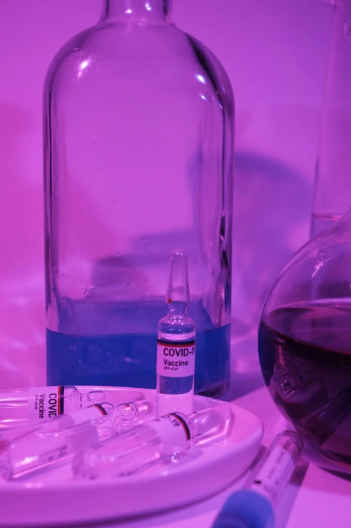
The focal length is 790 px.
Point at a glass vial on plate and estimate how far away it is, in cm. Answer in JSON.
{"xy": [176, 343], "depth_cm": 30.6}
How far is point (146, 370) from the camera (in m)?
0.345
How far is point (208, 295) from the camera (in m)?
0.364
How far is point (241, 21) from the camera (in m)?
0.425
